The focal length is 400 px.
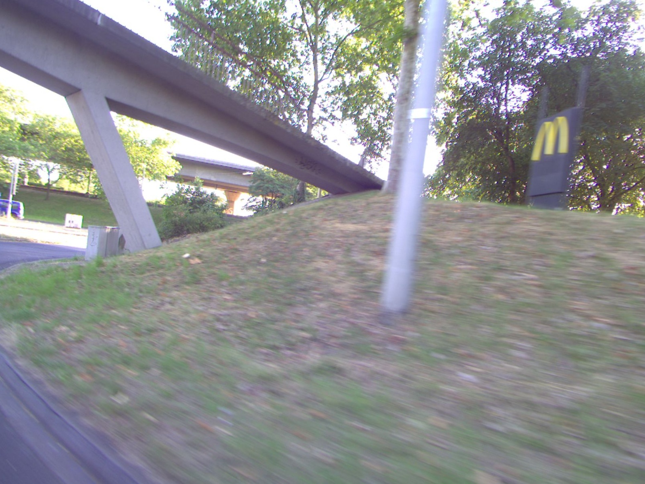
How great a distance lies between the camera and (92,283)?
25.2 feet

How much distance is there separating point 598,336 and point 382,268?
315 cm

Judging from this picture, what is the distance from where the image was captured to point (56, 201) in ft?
216

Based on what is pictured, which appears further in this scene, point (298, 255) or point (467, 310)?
point (298, 255)

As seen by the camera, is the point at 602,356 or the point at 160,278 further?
the point at 160,278

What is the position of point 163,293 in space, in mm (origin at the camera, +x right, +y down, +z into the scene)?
(-2916, 913, 7354)

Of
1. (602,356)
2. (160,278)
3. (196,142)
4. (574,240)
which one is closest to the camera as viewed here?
(602,356)

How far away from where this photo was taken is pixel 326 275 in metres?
6.71

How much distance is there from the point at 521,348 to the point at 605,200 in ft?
90.8

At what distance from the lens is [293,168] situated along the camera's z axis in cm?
1553

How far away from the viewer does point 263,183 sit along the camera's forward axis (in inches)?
2766

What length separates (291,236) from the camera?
9.52 meters

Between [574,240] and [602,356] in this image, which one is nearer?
[602,356]

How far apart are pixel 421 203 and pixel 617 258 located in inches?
131

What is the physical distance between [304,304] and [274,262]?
2290mm

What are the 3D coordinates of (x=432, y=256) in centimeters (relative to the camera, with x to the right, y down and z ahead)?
(191, 24, 683)

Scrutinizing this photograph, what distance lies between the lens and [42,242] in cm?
2269

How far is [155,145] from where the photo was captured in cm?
6165

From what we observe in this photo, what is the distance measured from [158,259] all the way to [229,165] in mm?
70659

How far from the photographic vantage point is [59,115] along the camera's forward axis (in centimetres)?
6574

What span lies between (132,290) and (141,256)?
270 centimetres

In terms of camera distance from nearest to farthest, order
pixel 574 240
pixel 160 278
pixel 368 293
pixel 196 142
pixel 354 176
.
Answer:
pixel 368 293 → pixel 574 240 → pixel 160 278 → pixel 196 142 → pixel 354 176

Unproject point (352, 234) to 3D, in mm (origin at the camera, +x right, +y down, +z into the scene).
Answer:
(661, -146, 8600)
